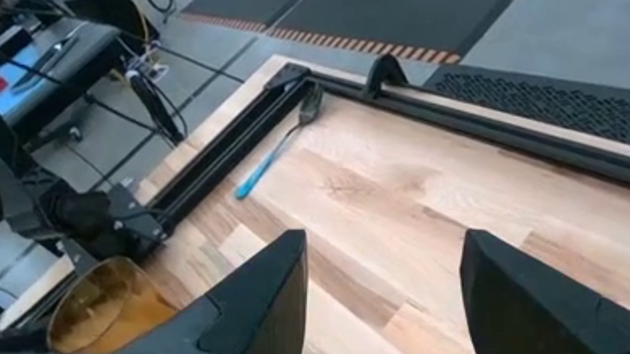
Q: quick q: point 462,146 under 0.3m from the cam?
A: no
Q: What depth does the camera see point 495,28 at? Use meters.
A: approx. 2.31m
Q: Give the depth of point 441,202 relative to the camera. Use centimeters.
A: approx. 54cm
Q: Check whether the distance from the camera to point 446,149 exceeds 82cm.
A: no
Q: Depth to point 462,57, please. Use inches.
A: approx. 90in
